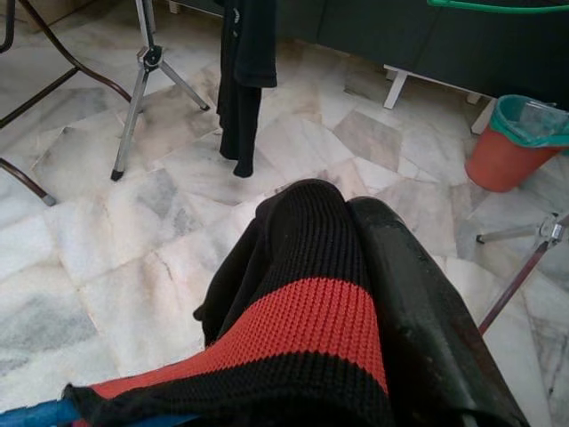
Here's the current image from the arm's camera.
| the surface at (10,340)-the black garment at (293,338) closer to camera | The black garment at (293,338) |
| depth reading for the surface at (435,160) | 1.334m |
| measured depth of the surface at (461,172) | 1.316m |
| more distant: the surface at (227,60) or the surface at (436,173) | The surface at (436,173) |
| the surface at (60,367) or the surface at (40,107) in front | The surface at (60,367) |
